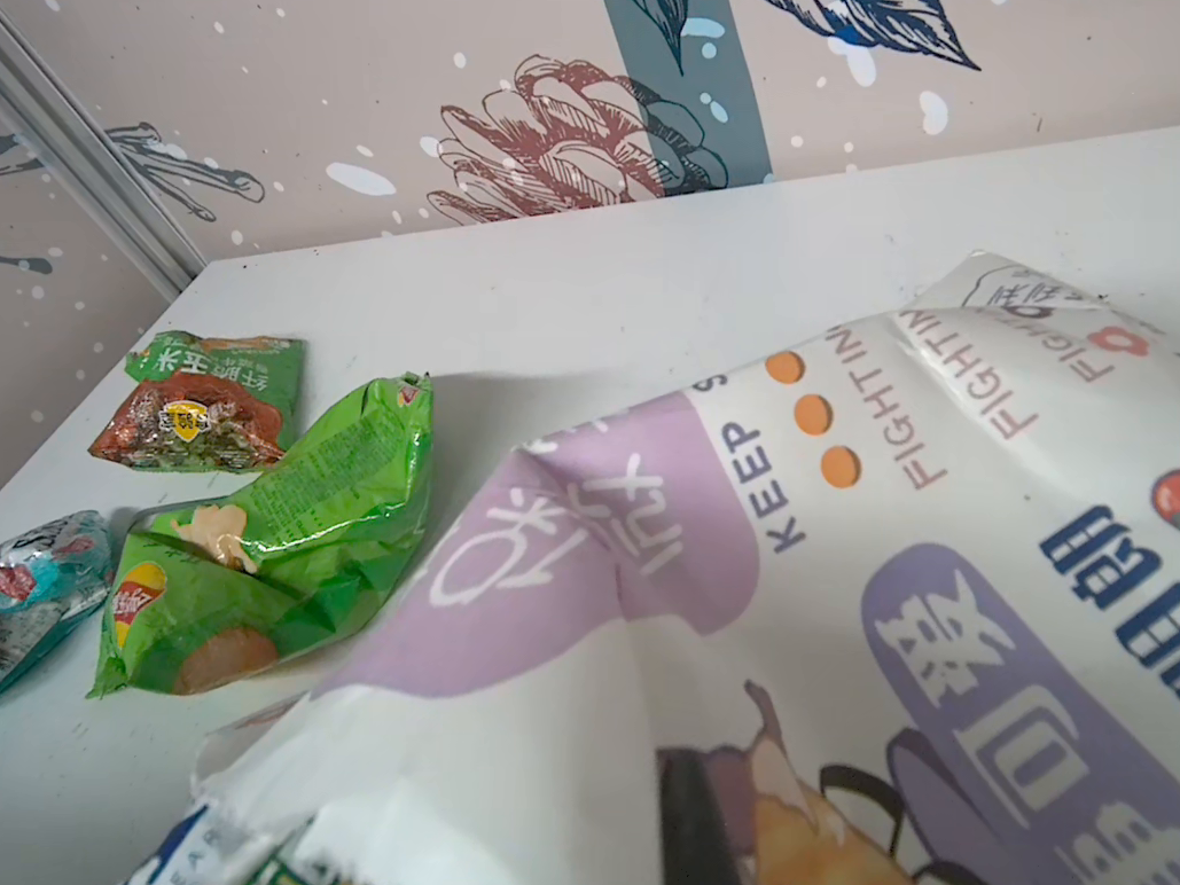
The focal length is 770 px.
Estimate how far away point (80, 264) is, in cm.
74.4
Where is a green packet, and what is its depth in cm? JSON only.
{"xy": [254, 576], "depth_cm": 36.7}
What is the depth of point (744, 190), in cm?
55.7
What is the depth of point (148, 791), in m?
0.374
